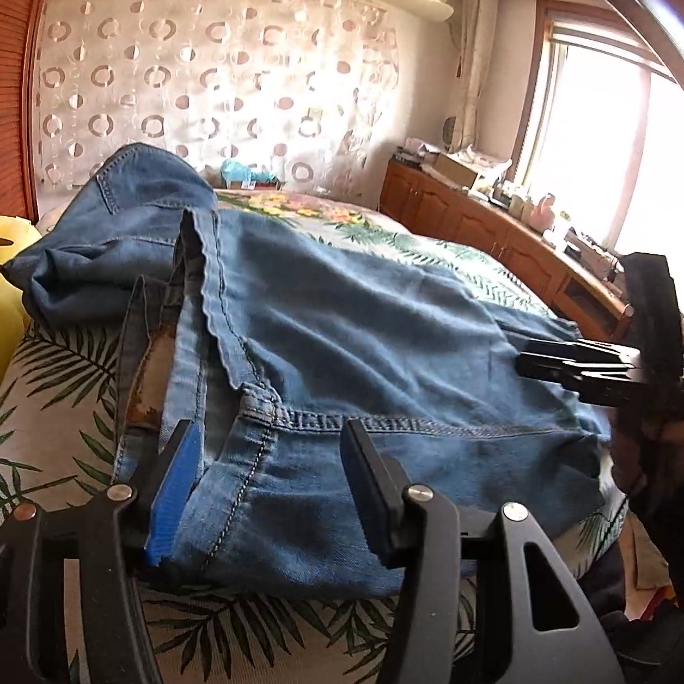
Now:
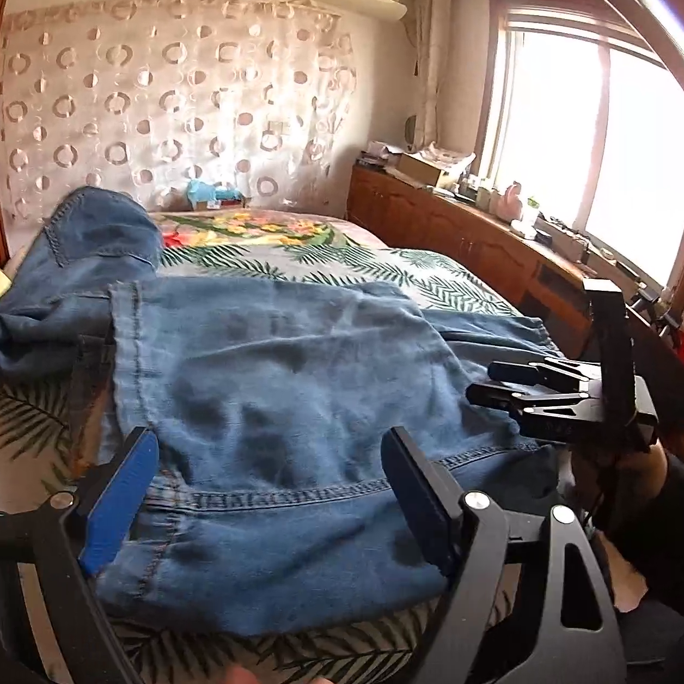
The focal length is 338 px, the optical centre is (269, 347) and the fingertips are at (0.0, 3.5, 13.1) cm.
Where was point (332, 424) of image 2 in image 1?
[406, 379]
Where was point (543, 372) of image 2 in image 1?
[586, 351]
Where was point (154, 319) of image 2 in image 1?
[232, 243]
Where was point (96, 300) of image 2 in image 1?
[155, 245]
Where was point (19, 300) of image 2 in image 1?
[68, 240]
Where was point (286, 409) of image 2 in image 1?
[364, 357]
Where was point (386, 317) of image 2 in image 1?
[446, 296]
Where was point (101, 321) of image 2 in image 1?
[162, 266]
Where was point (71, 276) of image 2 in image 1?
[125, 222]
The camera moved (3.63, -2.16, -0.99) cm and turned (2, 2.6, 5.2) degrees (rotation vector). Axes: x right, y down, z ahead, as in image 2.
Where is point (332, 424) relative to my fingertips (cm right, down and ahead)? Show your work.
Same point in image 1: (406, 379)
Lens distortion: too large to triangulate
Depth ≈ 20.4 cm
Right of the camera ≈ 3.9 cm
Down from the camera ≈ 4.8 cm
From the fingertips = (right, down, depth) − fingertips = (3.9, 4.8, 20.4) − (0.0, 3.5, 13.1) = (3.9, 1.3, 7.3) cm
Between the fingers? no
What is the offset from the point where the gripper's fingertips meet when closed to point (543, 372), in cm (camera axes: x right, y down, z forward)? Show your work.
Same point in image 1: (586, 351)
Lens distortion: too large to triangulate
Depth ≈ 22.3 cm
Right of the camera ≈ 24.0 cm
Down from the camera ≈ 2.2 cm
From the fingertips = (right, down, depth) − fingertips = (24.0, 2.2, 22.3) − (0.0, 3.5, 13.1) = (24.0, -1.3, 9.2) cm
Between the fingers? no
